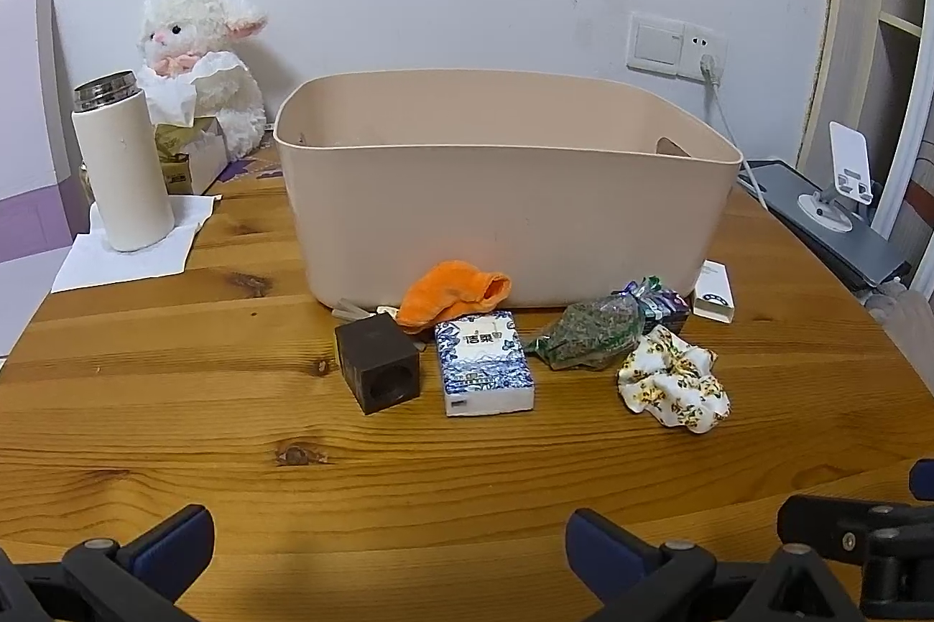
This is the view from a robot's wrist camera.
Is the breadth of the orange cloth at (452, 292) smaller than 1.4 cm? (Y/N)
N
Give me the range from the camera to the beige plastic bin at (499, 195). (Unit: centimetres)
Somewhere near 27.5 cm.
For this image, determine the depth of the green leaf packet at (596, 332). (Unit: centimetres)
Estimated at 28.2 cm.
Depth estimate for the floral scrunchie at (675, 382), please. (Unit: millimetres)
The camera is 259 mm from the floral scrunchie at (675, 382).
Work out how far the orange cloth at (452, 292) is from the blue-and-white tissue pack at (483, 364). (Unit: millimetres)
Somewhere around 44 mm.
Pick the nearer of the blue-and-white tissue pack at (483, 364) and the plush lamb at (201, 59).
Should be the blue-and-white tissue pack.
